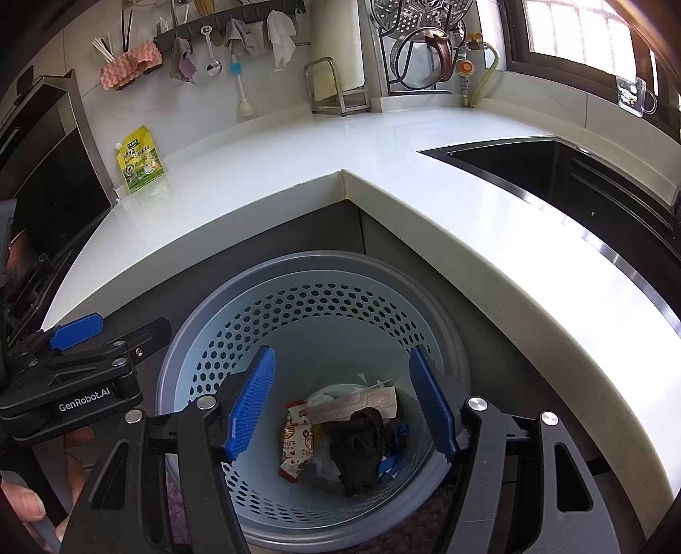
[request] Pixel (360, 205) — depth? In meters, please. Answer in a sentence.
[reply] From the viewpoint of this photo, pixel (360, 205) is 0.261 m away.
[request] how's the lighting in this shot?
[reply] It's bright overall, with daylight from the window and a washed-out shine on the white counter.
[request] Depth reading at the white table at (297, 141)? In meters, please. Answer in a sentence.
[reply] The range from the camera to the white table at (297, 141) is 0.401 m.
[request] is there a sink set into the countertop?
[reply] Yes, there's a dark sink set into the counter on the right.
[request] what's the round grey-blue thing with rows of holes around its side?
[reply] It's a plastic bin or basket with some trash in the bottom.
